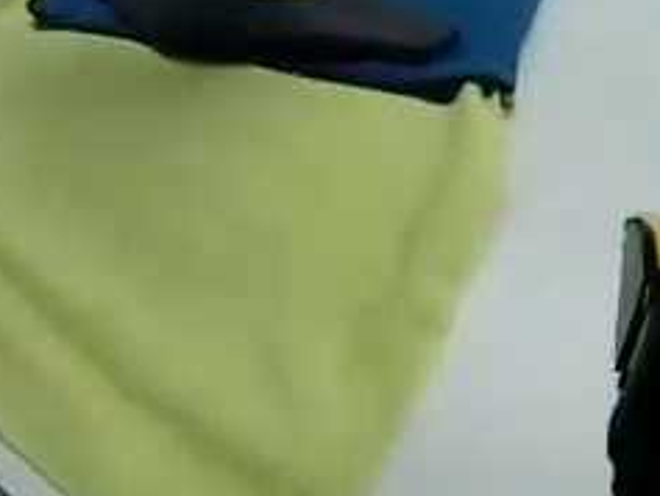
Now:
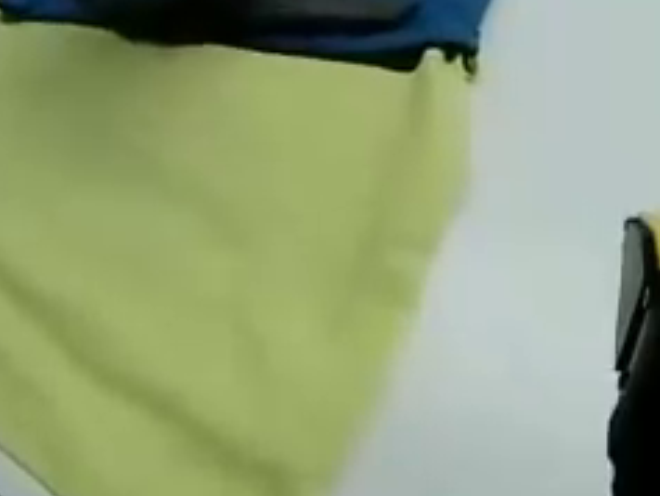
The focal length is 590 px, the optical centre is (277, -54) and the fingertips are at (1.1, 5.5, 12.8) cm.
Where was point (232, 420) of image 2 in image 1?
[253, 433]
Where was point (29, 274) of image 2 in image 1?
[48, 280]
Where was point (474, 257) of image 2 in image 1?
[504, 286]
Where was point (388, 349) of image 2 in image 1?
[417, 372]
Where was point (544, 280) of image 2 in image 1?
[568, 311]
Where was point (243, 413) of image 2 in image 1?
[264, 426]
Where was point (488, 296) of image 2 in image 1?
[514, 325]
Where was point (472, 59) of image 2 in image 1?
[508, 96]
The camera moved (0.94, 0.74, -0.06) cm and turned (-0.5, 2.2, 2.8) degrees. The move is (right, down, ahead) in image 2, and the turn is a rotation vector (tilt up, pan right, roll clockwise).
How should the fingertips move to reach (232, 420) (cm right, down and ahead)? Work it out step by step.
Match in image 1: (253, 433)
Lens distortion: too large to triangulate
Depth by eye ≈ 14.2 cm
Right of the camera ≈ -1.4 cm
Down from the camera ≈ 15.0 cm
From the fingertips = (right, down, depth) − fingertips = (-1.4, 15.0, 14.2) − (1.1, 5.5, 12.8) = (-2.5, 9.5, 1.4) cm
Between the fingers? no
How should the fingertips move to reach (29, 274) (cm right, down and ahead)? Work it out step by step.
Match in image 1: (48, 280)
Lens distortion: too large to triangulate
Depth by eye ≈ 19.7 cm
Right of the camera ≈ -10.1 cm
Down from the camera ≈ 13.3 cm
From the fingertips = (right, down, depth) − fingertips = (-10.1, 13.3, 19.7) − (1.1, 5.5, 12.8) = (-11.2, 7.8, 6.9) cm
Between the fingers? no
